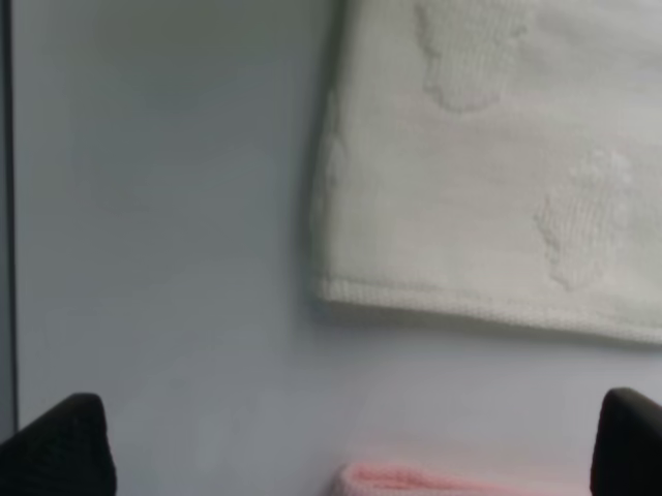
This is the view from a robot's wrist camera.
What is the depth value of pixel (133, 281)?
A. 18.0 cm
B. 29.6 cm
A
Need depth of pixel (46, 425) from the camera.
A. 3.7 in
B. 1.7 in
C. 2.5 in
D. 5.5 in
A
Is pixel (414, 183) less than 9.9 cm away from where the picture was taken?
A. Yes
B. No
B
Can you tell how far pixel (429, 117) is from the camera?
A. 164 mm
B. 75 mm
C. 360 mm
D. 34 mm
A
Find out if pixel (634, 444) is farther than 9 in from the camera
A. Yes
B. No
B
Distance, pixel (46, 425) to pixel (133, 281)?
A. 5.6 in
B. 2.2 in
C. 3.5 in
C
